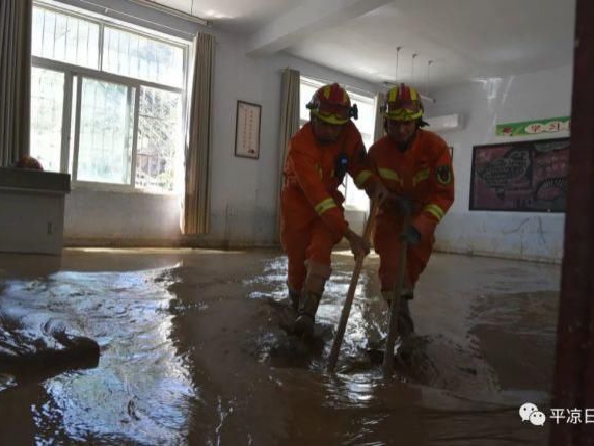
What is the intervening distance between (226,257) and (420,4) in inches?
153

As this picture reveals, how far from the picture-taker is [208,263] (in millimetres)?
4609

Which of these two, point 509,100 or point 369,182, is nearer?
point 369,182

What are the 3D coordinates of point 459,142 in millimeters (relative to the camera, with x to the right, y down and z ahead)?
(3149, -1548, 9026)

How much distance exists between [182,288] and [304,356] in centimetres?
148

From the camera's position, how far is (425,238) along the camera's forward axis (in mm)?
2084

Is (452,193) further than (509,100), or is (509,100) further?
(509,100)

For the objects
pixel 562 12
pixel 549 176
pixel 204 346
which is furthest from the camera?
pixel 549 176

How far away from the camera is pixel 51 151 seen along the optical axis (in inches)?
228

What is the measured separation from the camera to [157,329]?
1.96m

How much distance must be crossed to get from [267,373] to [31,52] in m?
5.44

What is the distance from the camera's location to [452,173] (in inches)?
82.8

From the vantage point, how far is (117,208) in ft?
20.4

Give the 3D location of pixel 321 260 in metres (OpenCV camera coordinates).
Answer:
(0.11, 0.16, 2.05)

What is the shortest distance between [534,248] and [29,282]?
748 centimetres

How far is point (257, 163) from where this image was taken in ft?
24.7

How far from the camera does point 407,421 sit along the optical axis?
112 cm

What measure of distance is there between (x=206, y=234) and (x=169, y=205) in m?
0.70

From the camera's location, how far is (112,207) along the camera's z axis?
617cm

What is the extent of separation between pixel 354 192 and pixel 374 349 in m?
7.47

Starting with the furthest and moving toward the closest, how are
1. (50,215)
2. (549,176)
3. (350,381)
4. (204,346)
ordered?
(549,176)
(50,215)
(204,346)
(350,381)

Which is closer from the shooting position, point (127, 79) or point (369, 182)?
point (369, 182)

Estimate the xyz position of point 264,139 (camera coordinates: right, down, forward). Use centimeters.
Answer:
(-53, -134, 759)
